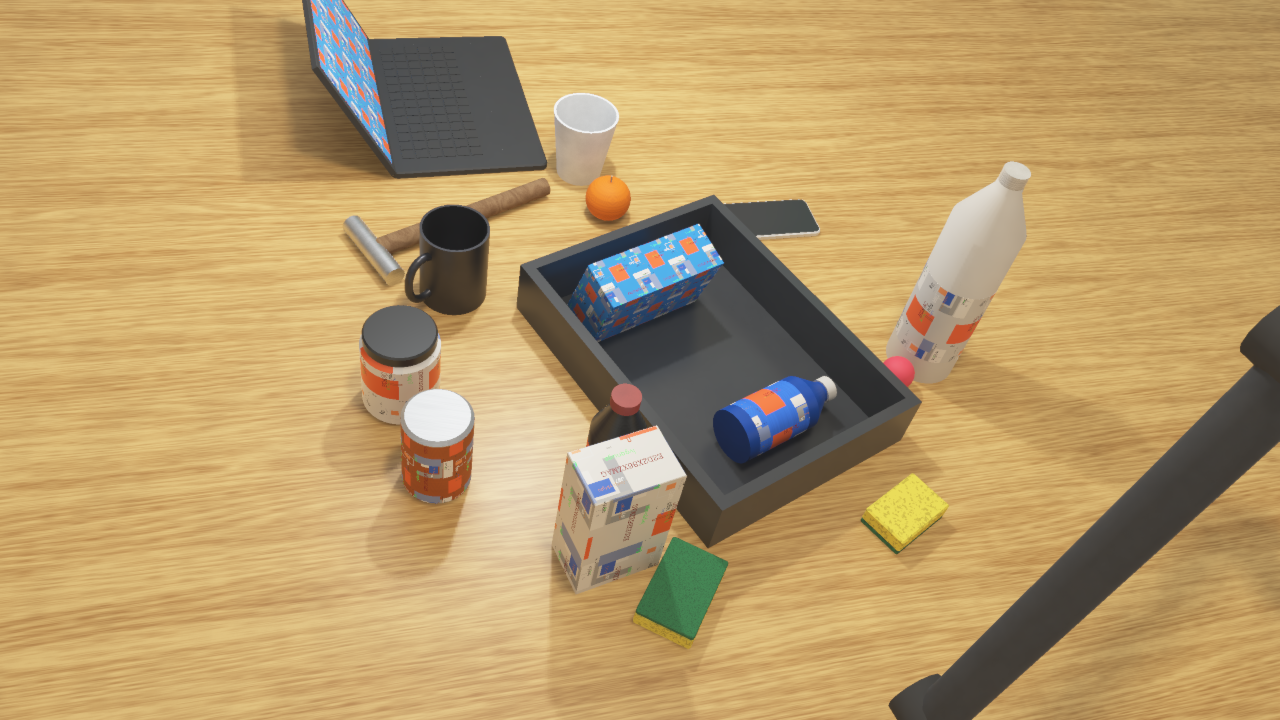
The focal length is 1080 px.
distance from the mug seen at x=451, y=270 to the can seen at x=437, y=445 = 28 cm
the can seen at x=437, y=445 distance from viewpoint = 106 cm
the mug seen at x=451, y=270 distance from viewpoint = 126 cm
